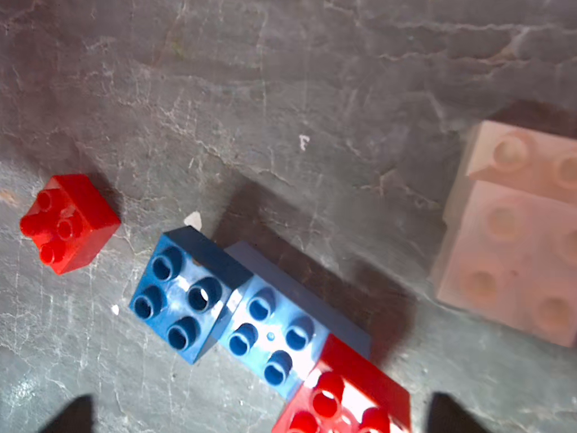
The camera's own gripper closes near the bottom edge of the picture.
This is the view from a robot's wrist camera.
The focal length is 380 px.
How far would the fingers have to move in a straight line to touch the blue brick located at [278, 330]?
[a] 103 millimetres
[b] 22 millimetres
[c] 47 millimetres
[c]
